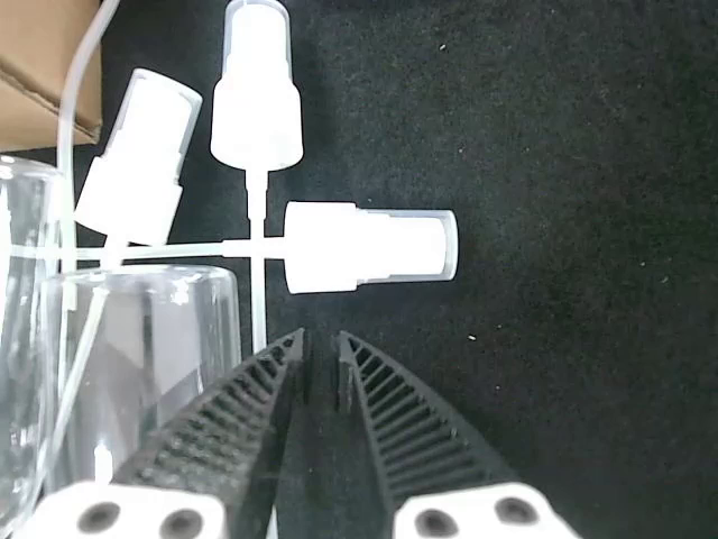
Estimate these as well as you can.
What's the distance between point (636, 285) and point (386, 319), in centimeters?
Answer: 7.7 cm
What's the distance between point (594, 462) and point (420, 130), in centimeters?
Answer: 11.4 cm
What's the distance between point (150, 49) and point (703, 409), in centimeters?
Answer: 20.5 cm
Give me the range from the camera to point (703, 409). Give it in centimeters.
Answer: 15.4 cm
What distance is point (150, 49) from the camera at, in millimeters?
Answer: 163 mm
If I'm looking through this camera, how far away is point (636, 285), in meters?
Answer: 0.156 m
